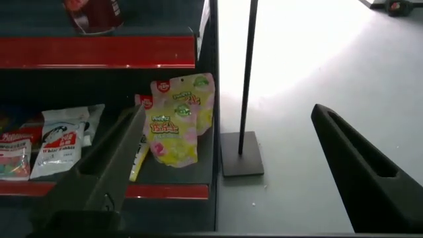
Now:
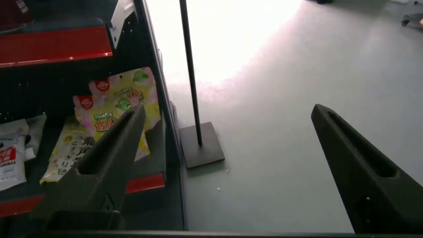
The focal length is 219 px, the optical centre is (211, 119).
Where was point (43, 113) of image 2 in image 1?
[102, 103]
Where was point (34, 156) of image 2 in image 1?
[90, 144]
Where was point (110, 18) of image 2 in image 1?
[198, 28]
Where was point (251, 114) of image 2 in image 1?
[298, 129]
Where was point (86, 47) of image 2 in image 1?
[171, 56]
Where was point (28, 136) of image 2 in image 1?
[87, 123]
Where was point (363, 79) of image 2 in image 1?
out of view
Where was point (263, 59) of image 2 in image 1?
[317, 72]
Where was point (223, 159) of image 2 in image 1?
[262, 173]
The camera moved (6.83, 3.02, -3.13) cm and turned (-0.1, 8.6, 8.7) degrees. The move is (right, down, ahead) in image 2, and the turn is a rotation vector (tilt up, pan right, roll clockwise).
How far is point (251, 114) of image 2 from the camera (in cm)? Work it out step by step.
Match in image 1: (298, 129)
Lens distortion: small
Without the rotation = (298, 129) rotated by (0.1, -8.6, -8.7) degrees = (262, 118)
Disparity in x = 262 - 251 = 11 px
Pixels from centre = 262 - 211 = 51 px
Depth = (focal length * move right - pixels from centre * move ahead) / disparity = (219 * 6.83 - 51 * (-3.13)) / 11 = (1495.77 - (-159.63)) / 11 = 1655.4 / 11 = 150.5 cm
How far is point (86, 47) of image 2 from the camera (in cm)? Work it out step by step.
Match in image 1: (171, 56)
Lens distortion: small
Without the rotation = (171, 56) rotated by (0.1, -8.6, -8.7) degrees = (126, 62)
Disparity in x = 126 - 86 = 40 px
Pixels from centre = 126 - 211 = -85 px
Depth = (focal length * move right - pixels from centre * move ahead) / disparity = (219 * 6.83 - (-85) * (-3.13)) / 40 = (1495.77 - 266.05) / 40 = 1229.72 / 40 = 30.7 cm
